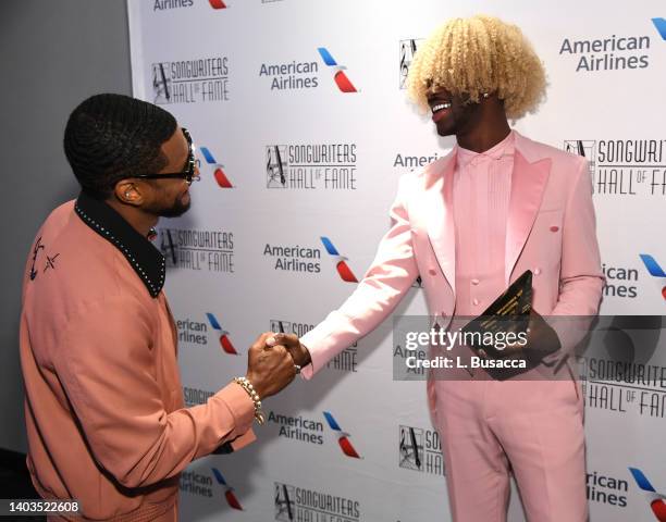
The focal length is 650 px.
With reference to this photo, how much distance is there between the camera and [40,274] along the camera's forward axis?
1.51m

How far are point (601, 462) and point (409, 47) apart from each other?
1.58 meters

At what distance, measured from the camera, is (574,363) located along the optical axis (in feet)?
5.95

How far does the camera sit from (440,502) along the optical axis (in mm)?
2527

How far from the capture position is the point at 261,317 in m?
2.82

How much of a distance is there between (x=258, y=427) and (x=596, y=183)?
5.78ft

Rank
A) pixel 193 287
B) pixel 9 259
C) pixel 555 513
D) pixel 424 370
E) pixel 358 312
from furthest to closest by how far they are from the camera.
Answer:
pixel 9 259
pixel 193 287
pixel 424 370
pixel 358 312
pixel 555 513

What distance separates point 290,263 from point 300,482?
97 centimetres

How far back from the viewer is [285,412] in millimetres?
2828

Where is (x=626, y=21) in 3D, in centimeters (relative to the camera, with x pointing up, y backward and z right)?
(72, -193, 88)

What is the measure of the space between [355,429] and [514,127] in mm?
1345

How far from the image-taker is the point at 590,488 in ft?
7.37

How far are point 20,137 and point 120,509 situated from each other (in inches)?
97.8

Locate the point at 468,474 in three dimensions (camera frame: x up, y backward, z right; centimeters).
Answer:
(-62, -188, 40)

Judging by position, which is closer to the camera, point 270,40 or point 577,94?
point 577,94

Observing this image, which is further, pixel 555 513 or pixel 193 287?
pixel 193 287

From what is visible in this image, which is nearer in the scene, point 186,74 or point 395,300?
point 395,300

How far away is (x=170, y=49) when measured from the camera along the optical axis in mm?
2861

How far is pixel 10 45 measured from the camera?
3.31 meters

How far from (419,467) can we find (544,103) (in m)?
1.44

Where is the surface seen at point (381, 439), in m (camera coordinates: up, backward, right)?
(-0.72, -2.61, 0.20)

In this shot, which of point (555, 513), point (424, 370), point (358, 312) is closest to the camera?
point (555, 513)

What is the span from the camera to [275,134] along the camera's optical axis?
264 cm
